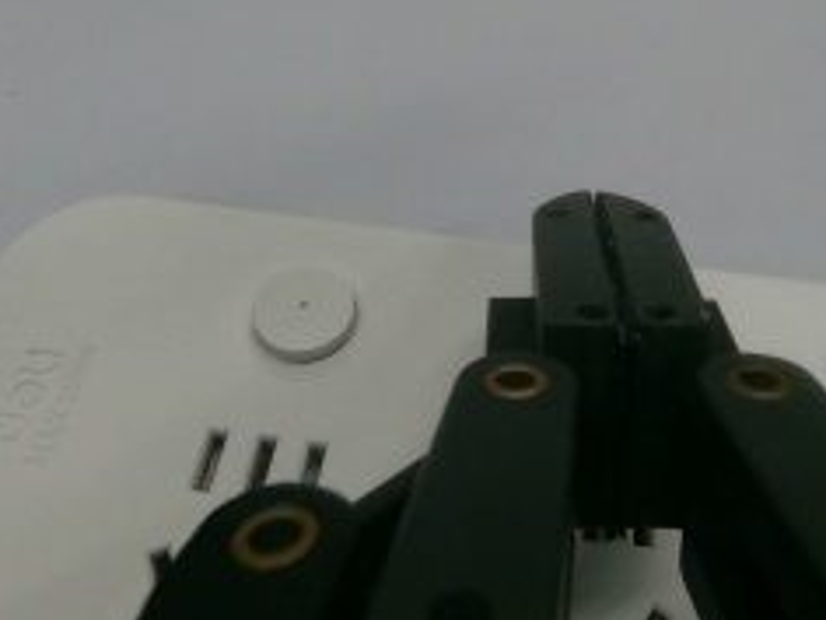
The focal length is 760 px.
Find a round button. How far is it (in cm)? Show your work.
Location: (306, 313)
Edges: (253, 317), (355, 317)
Apparent span = 355 - 253 = 102 px
True span ≈ 1.4 cm
Depth = focal length * true span / apparent span = 760 * 1.4 / 102 = 10.4 cm
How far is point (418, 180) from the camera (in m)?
0.166
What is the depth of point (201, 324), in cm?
10.6
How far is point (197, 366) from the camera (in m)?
0.102
